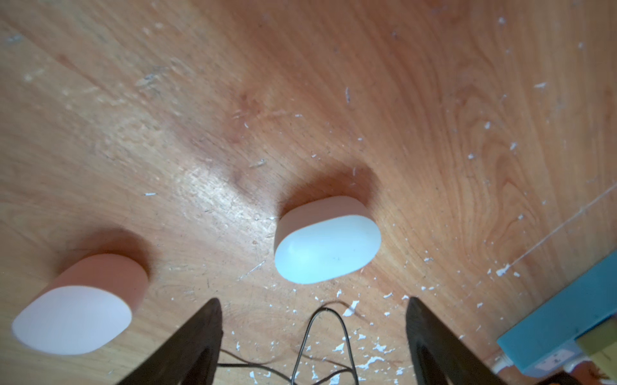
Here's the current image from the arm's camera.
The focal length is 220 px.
Depth estimate for the blue power strip at pixel (538, 344), please. Give it in inches.
=> Roughly 9.0 inches from the viewpoint.
From the end effector's own viewpoint, up or down to point at the blue power strip at pixel (538, 344)?
=> It's down.
Would the gripper have to move left or right to meet the blue power strip at pixel (538, 344)?
=> Easy: right.
